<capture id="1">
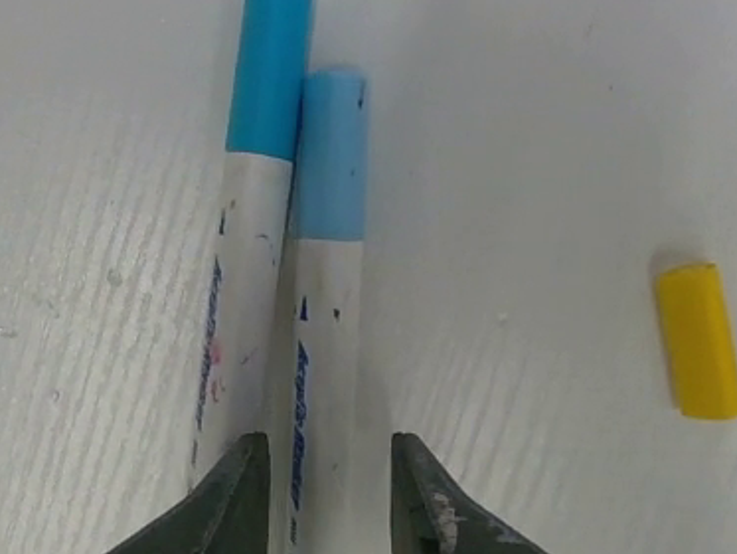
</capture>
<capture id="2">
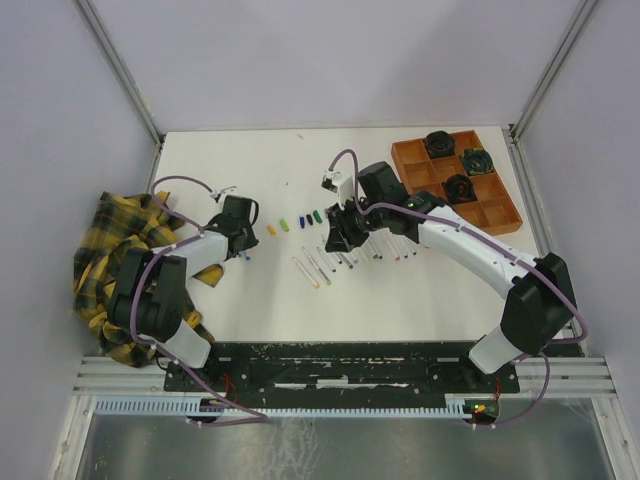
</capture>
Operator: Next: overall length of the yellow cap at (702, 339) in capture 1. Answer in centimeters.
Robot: Approx. 3.2 cm.
